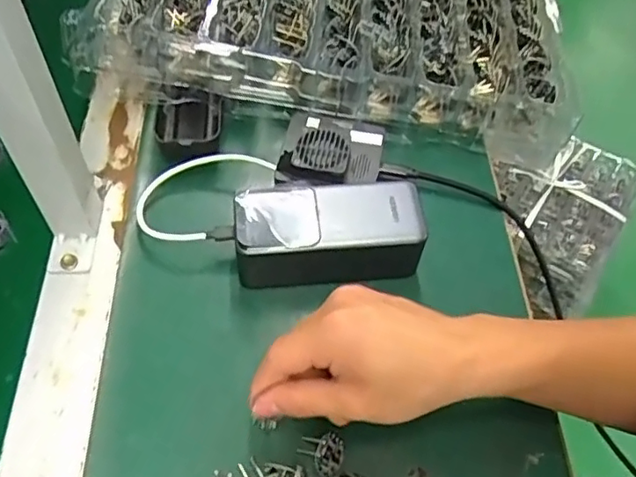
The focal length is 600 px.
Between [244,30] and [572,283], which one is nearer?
[244,30]

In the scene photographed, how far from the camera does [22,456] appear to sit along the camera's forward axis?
0.361 meters

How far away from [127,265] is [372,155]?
20.0 cm

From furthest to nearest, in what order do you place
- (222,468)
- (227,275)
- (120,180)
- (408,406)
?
(120,180) > (227,275) > (222,468) > (408,406)

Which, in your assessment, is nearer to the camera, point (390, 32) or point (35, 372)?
point (35, 372)

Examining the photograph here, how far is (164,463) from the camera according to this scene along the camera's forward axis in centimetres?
36.6

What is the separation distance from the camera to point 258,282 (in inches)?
16.72

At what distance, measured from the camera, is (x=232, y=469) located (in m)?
0.365

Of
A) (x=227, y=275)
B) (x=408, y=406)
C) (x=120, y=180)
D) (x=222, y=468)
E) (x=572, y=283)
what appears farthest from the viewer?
(x=572, y=283)

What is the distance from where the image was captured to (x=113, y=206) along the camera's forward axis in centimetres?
45.7

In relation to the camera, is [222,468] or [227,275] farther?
[227,275]

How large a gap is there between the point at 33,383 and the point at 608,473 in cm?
44.4

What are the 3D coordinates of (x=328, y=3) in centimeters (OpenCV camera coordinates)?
(1.0, -21.4, 54.1)

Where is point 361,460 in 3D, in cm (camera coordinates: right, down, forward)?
(2.7, 13.6, 36.7)

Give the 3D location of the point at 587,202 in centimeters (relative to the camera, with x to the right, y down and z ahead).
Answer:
(46.6, -6.2, 103.0)

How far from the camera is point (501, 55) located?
518 mm

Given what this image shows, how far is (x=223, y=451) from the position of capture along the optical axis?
0.372 meters

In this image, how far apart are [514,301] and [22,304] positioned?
0.393m

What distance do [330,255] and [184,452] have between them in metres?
0.154

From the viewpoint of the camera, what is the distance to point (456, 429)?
38.5 cm

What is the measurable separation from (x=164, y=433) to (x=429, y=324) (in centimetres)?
18.0

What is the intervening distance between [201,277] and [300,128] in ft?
0.473

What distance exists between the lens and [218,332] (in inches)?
16.17
